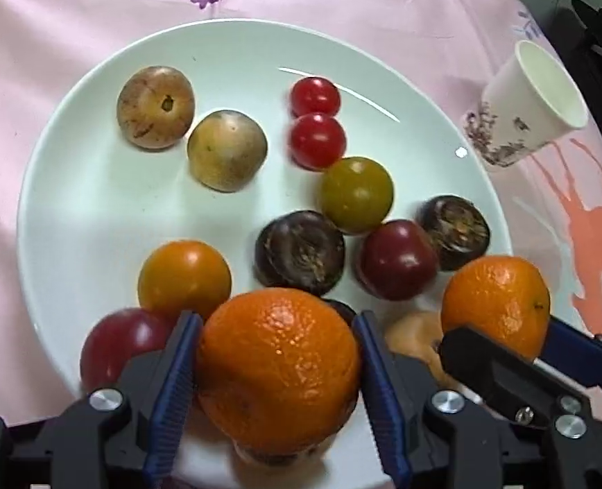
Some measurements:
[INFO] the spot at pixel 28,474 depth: 6.3 centimeters.
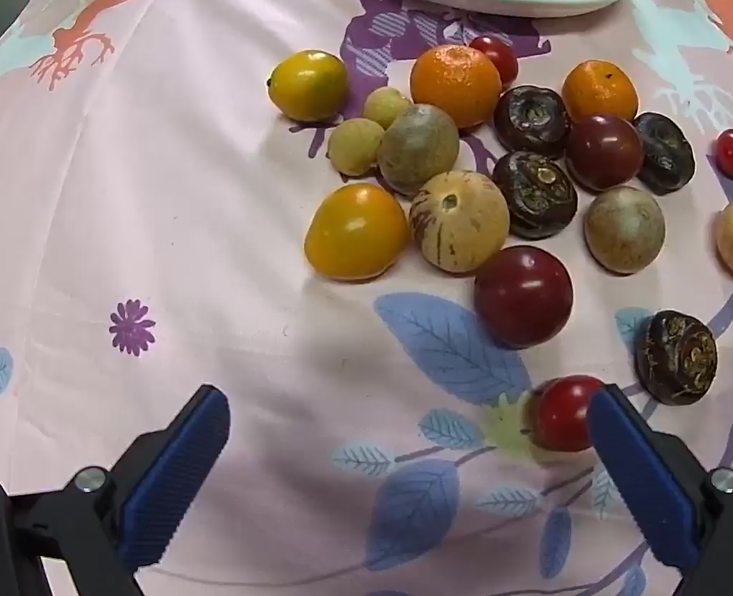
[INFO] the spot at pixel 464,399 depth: 17.2 centimeters.
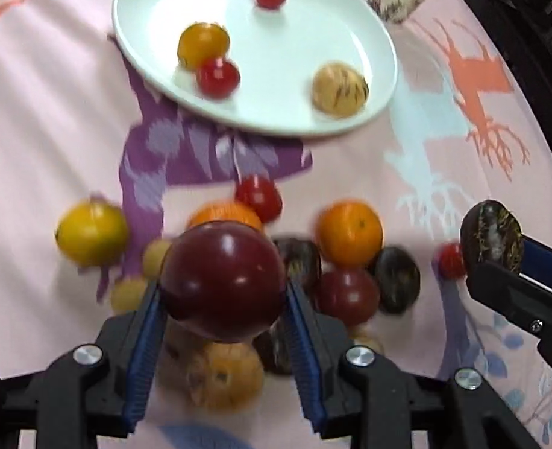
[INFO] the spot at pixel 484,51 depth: 41.5 centimeters.
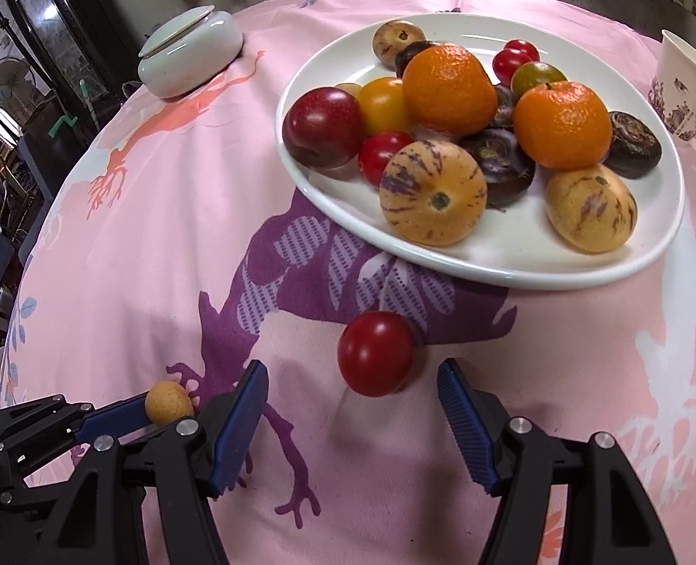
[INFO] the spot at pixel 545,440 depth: 6.3 centimeters.
